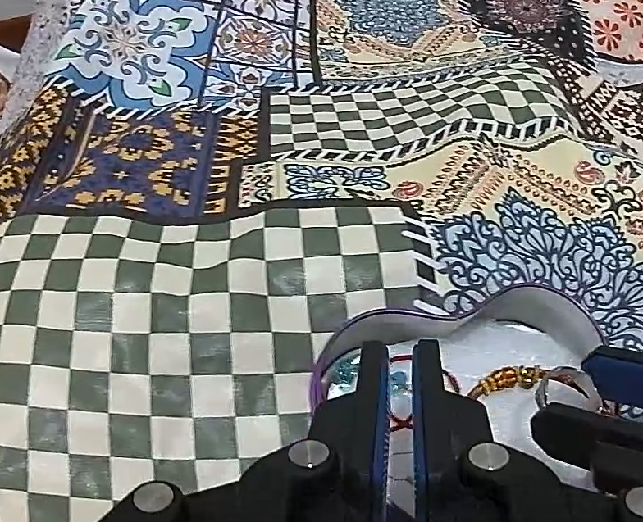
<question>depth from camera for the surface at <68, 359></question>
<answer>16.1 centimetres</answer>
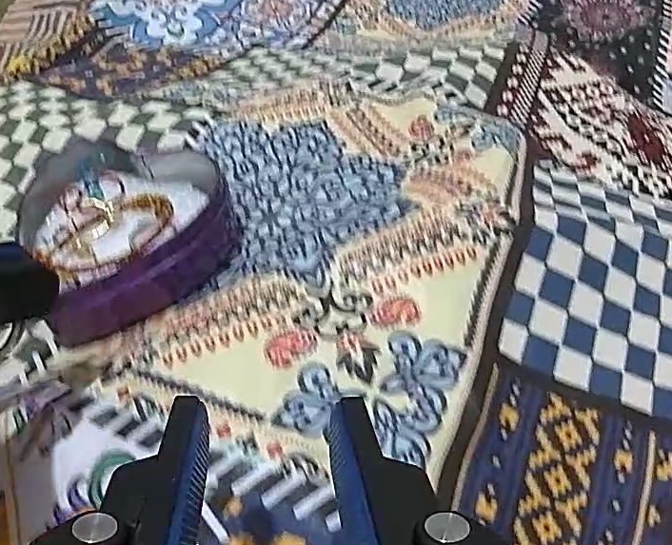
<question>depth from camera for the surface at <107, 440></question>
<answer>17.7 centimetres</answer>
